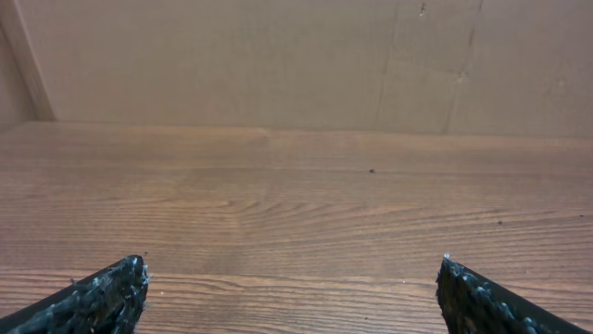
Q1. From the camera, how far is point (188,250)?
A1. About 32.6cm

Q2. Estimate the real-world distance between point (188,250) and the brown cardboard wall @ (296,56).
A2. About 39.6cm

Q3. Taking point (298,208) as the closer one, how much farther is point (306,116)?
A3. About 21.9cm

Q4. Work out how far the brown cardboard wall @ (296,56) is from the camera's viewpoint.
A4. About 56.0cm

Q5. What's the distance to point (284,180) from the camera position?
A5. About 45.3cm

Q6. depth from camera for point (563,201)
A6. About 42.0cm

